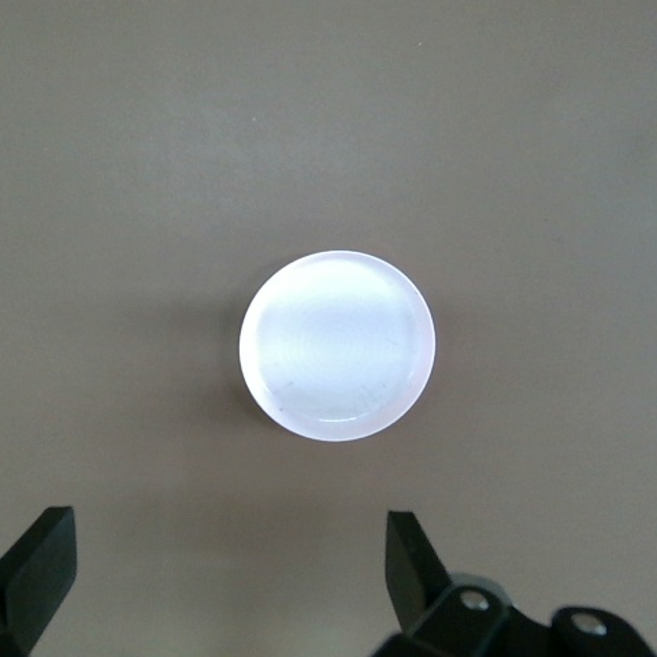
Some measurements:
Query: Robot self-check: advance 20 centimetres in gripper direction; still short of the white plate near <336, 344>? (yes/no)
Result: Yes.
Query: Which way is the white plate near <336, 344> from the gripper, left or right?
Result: Right.
